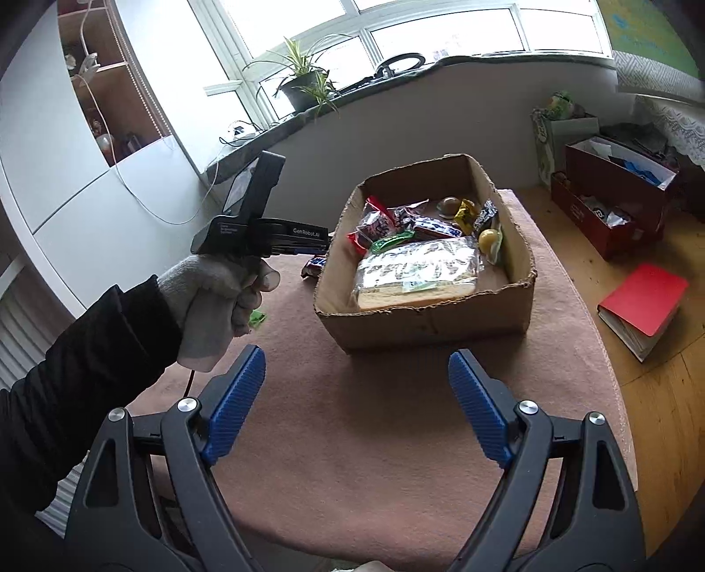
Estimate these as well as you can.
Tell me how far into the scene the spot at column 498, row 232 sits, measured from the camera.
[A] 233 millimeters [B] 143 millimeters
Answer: A
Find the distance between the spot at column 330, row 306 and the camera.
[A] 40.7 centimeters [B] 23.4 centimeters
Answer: B
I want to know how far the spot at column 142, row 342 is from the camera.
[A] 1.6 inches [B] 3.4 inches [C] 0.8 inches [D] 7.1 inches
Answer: D
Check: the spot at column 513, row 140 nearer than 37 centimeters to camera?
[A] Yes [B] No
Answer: B
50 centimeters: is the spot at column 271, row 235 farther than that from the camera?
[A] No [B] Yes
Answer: A
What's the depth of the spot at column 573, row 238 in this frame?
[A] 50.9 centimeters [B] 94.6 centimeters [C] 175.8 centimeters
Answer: A
